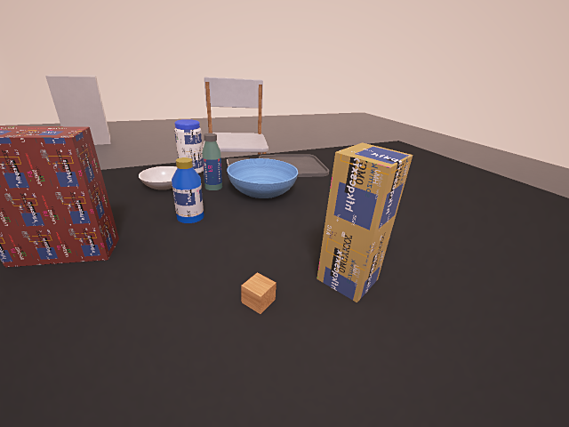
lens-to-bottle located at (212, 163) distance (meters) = 0.694
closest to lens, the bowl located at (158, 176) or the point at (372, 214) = point at (372, 214)
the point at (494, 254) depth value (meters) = 0.551
